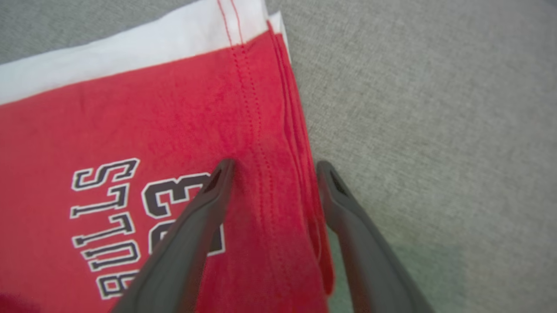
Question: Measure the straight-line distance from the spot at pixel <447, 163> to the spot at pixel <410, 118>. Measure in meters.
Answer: approximately 0.031 m

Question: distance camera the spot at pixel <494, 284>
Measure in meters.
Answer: approximately 0.107 m

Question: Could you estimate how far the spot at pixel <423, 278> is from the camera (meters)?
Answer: approximately 0.106 m

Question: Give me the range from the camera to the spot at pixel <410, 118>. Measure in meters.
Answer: approximately 0.114 m

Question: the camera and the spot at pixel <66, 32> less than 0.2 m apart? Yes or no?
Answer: yes

